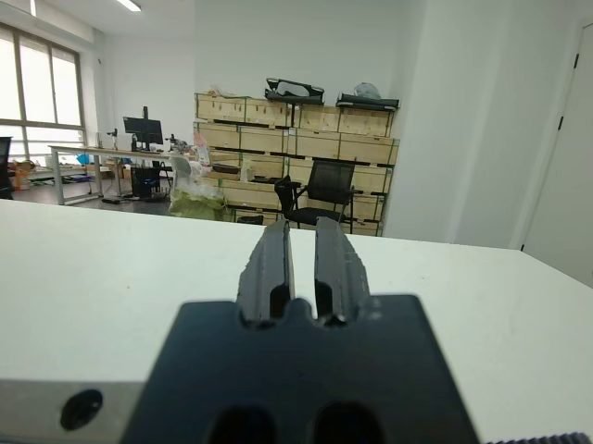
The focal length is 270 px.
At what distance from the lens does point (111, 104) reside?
12.838 feet

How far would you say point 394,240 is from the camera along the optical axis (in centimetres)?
70.3

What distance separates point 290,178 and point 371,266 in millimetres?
2630

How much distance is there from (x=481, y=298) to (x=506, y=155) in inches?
105.24

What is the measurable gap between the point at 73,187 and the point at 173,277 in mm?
4422

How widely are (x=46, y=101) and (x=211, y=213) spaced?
11.185 ft

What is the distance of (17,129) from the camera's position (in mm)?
3479

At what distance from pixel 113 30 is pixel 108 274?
16.486ft

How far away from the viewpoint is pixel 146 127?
11.194 ft

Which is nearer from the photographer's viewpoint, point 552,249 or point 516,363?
point 516,363

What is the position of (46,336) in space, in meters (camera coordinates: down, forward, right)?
(0.094, 0.253, -0.245)

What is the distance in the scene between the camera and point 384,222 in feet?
9.667

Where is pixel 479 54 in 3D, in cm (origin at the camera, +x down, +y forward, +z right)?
(-158.0, 233.2, 149.2)

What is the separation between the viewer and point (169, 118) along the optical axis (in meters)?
3.872

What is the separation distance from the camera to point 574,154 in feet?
6.972

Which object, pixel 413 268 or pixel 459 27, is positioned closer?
pixel 413 268

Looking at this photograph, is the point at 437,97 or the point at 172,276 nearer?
the point at 172,276

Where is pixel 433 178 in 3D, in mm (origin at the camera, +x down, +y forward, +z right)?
(-570, 2640, 1220)

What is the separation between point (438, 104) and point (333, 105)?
1132mm

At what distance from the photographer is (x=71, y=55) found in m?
3.976

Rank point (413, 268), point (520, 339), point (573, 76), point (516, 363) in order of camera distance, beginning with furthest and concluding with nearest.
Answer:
point (573, 76) → point (413, 268) → point (520, 339) → point (516, 363)

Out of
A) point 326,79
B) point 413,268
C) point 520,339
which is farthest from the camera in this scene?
point 326,79

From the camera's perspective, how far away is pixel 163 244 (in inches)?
20.55
